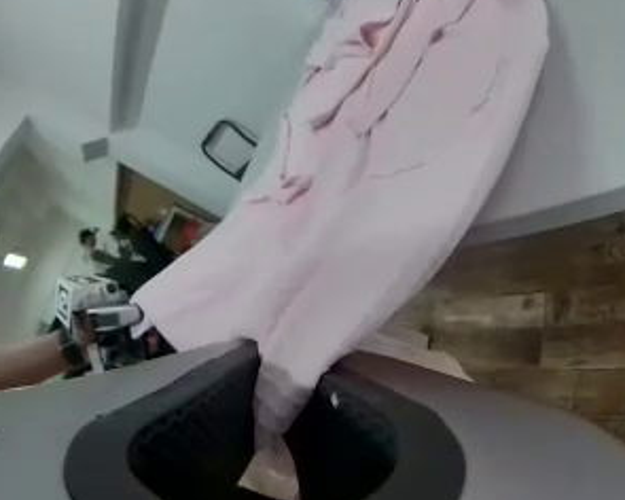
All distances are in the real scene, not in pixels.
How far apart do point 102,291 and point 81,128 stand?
216.9 cm

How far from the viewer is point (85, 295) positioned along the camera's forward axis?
43.3 cm

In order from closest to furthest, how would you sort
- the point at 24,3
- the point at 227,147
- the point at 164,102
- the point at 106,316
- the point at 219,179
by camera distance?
the point at 106,316 < the point at 24,3 < the point at 164,102 < the point at 227,147 < the point at 219,179

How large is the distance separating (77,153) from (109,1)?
1.536m

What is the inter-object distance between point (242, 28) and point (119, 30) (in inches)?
23.64

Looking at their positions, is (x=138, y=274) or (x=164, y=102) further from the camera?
(x=138, y=274)

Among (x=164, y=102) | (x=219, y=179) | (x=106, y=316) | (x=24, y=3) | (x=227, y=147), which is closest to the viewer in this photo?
(x=106, y=316)

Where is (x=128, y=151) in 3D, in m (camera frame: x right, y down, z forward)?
(-1.405, -0.720, 2.114)

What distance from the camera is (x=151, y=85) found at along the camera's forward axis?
156.2 centimetres

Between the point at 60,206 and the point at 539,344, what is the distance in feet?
18.656

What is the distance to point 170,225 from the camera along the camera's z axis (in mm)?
3556

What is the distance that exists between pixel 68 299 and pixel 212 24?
1.243 m

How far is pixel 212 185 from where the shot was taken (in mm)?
2401

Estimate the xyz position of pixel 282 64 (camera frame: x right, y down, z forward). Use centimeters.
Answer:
(-11.6, -80.7, 124.6)

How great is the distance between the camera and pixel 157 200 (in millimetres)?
3431

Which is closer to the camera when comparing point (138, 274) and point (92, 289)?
point (92, 289)

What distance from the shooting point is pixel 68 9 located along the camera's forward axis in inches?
36.74

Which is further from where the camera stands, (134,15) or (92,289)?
(134,15)

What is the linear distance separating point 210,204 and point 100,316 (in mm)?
2312

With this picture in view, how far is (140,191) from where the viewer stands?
3349 millimetres

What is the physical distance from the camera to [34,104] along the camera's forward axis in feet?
5.516

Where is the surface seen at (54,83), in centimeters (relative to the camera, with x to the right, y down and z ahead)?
(-170.8, -104.8, 152.0)

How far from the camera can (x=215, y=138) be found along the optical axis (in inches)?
75.10
